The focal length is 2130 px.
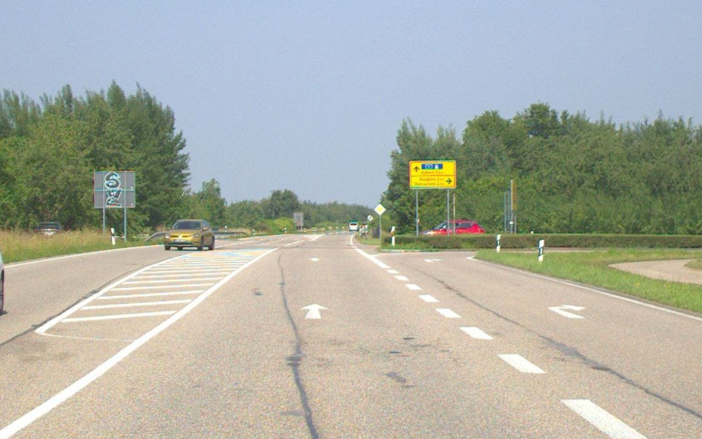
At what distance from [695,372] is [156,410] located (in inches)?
258

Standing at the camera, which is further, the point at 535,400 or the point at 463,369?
the point at 463,369

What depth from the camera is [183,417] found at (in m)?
15.9

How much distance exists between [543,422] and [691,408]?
1.85 metres

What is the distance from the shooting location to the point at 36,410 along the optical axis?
53.8ft

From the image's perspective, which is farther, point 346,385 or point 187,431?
point 346,385

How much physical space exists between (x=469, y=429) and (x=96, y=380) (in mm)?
5316

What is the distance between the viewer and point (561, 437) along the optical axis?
14502 mm

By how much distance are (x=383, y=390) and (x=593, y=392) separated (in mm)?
1823

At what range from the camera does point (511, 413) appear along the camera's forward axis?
53.3 feet

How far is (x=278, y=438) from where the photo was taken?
14452 millimetres

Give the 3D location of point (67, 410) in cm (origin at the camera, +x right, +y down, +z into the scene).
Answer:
(-220, 147, 1650)

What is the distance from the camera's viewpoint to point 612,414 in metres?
16.3

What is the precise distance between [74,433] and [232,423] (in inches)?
53.3

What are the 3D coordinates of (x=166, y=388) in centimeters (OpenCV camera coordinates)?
(-162, 148, 1877)

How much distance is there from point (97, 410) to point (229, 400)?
134 cm

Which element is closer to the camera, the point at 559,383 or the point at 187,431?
the point at 187,431

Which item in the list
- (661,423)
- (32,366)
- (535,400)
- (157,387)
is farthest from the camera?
(32,366)

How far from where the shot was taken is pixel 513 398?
57.8ft

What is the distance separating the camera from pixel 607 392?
60.0 ft

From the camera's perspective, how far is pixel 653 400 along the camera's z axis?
17586mm

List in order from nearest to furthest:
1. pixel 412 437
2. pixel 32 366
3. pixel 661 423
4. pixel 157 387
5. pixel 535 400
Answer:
pixel 412 437 → pixel 661 423 → pixel 535 400 → pixel 157 387 → pixel 32 366

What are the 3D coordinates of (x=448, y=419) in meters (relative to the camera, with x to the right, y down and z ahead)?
(0.73, 1.48, 15.84)
